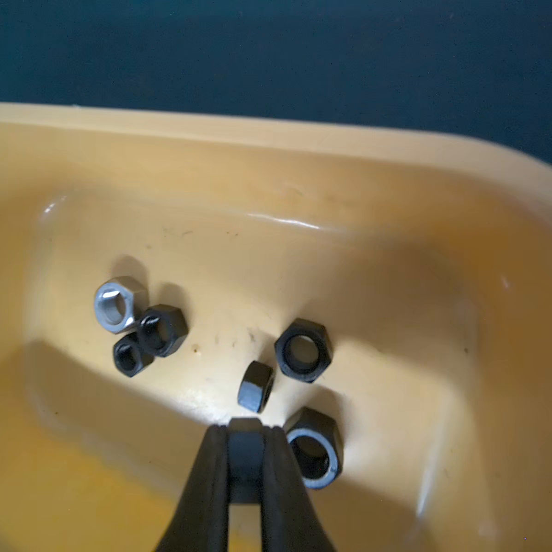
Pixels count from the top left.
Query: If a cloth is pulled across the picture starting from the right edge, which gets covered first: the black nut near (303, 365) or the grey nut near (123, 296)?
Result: the black nut
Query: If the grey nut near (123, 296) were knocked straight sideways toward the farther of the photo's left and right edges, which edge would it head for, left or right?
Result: right
